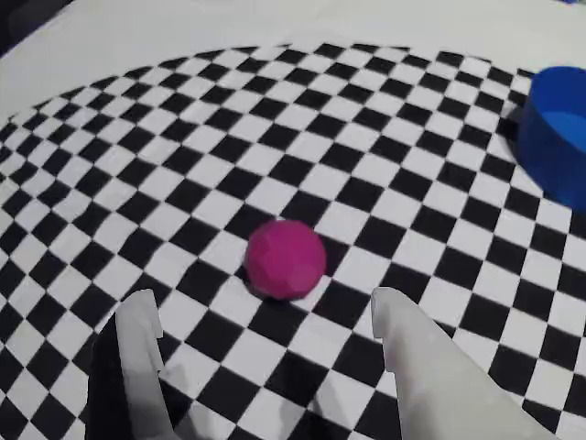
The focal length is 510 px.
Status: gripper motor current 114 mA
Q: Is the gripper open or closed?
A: The gripper is open.
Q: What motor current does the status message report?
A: The reported motor current is 114 mA.
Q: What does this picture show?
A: A gripper is reaching toward a faceted pink object on a black and white checkered surface, with a blue round container off to the right.
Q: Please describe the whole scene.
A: A black and white checkered surface fills most of the view, with a faceted magenta object resting near the middle. A blue round container is partly visible at the right edge, and two gripper fingers, one dark and one pale, come in from the bottom. Beyond the checkered area there is a plain, pale surface.
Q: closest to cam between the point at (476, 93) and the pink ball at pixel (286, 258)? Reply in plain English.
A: The pink ball at pixel (286, 258) is nearer the lens.
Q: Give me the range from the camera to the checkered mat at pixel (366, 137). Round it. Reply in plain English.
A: About 29 centimetres from the camera.
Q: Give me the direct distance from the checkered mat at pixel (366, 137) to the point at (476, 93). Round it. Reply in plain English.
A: That's roughly 9 centimetres.
